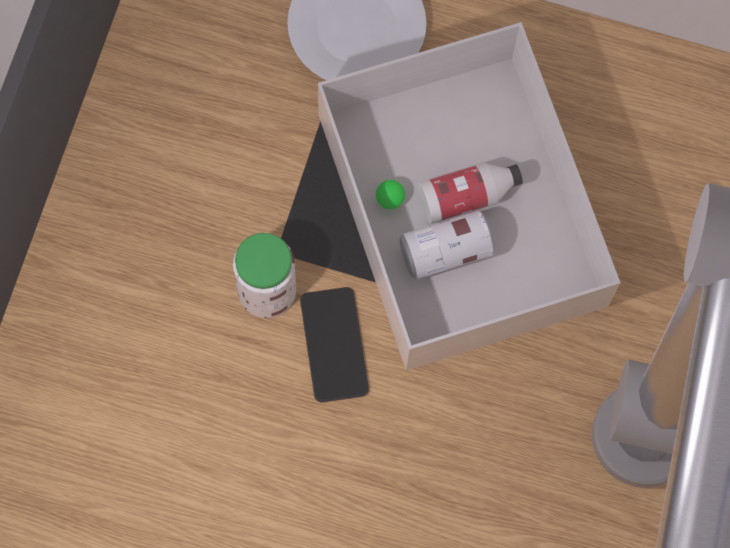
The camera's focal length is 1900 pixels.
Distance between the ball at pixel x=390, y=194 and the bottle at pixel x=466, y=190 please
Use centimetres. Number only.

11

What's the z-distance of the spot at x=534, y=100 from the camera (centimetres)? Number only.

271

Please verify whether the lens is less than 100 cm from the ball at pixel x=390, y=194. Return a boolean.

False

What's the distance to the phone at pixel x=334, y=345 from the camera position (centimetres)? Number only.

265

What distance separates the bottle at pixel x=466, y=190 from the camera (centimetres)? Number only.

266

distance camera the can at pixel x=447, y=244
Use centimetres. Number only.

263

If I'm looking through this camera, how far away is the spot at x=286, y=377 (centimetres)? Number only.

264

